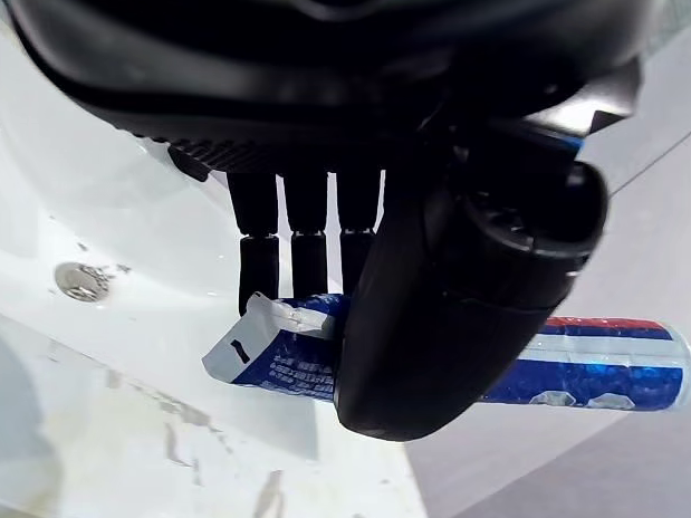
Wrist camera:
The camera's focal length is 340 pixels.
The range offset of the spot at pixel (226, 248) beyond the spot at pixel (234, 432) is 0.25 meters.
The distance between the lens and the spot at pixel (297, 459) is 0.25 meters.
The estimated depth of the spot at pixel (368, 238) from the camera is 0.13 meters.
